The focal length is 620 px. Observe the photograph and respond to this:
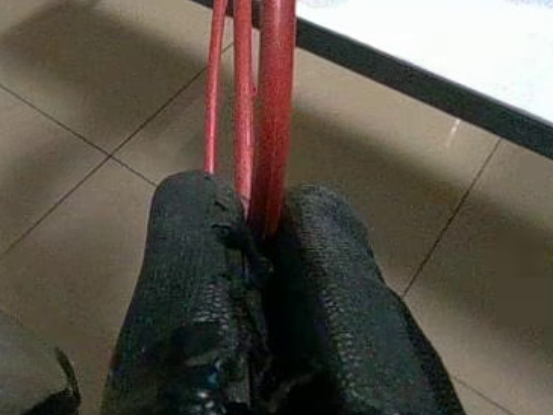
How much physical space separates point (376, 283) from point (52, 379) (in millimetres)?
500

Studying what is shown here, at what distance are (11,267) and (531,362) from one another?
796 millimetres

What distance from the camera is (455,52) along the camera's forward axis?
0.809 feet

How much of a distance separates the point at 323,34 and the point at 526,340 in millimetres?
809

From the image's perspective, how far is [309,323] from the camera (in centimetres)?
6.5

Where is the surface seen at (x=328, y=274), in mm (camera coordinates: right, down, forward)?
(5, 7, 69)

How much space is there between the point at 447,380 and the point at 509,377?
36.55 inches

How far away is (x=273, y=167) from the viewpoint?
0.250 feet

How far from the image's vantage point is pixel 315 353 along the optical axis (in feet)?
0.207

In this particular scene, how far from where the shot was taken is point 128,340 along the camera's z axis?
64mm

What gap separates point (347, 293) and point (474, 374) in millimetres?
915

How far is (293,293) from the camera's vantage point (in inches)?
2.76

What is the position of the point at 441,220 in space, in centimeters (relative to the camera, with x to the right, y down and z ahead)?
(26.4, 1.8, 103.9)

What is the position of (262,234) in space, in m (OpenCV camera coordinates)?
(-0.002, 0.003, 0.079)

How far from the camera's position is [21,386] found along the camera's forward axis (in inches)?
18.07

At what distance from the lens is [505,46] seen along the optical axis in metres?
0.249

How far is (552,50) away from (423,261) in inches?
30.26

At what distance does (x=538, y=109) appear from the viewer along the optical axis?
232 mm
